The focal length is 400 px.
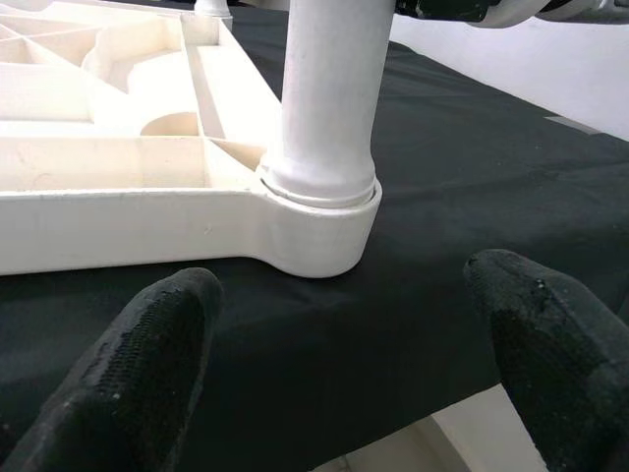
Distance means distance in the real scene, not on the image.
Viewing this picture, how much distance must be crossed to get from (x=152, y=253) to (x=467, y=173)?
267mm

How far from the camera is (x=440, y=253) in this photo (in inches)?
9.39

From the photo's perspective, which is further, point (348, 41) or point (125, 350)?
point (348, 41)

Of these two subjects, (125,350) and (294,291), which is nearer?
(125,350)

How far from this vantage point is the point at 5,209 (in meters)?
0.15

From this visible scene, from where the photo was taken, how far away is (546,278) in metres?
0.07

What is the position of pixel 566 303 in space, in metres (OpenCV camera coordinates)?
(0.042, 0.011, 0.067)

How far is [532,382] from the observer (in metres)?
0.07

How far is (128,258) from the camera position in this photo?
179 mm

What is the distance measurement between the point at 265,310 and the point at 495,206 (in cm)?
20.6

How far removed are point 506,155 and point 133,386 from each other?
0.41 metres

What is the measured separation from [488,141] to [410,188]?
0.18 meters

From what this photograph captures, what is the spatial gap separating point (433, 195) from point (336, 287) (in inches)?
5.46

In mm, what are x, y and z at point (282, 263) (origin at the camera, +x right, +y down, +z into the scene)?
(-17, 13, 195)

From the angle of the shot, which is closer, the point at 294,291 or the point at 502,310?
the point at 502,310

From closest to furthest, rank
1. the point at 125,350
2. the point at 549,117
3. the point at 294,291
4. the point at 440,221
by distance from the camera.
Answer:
the point at 125,350 → the point at 294,291 → the point at 440,221 → the point at 549,117

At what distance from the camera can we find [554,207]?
31.4 centimetres

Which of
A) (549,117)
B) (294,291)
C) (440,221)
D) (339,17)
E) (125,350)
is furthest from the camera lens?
(549,117)

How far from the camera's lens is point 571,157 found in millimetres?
417

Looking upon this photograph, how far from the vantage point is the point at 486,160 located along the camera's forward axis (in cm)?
37.3

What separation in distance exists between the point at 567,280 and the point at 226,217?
0.14 metres

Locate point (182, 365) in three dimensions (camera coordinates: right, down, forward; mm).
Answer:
(-25, 24, 75)

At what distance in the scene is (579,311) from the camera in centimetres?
6.6
